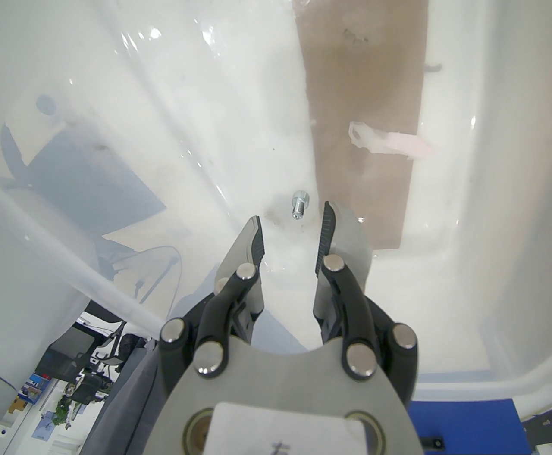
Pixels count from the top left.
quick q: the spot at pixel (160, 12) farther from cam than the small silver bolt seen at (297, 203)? no
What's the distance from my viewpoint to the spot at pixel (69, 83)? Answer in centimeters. 10.5 centimeters
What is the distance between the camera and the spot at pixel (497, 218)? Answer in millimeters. 146 millimeters
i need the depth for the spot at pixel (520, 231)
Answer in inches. 5.8 inches
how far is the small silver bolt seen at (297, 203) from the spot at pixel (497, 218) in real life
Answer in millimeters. 153 millimeters
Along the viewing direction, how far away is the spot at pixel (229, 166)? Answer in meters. 0.135 meters
